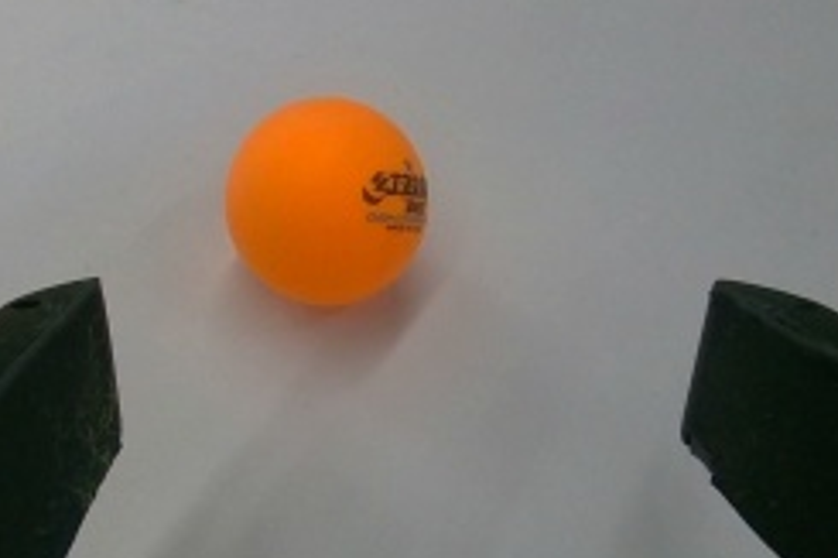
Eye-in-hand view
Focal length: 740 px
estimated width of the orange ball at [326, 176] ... 1.4 inches
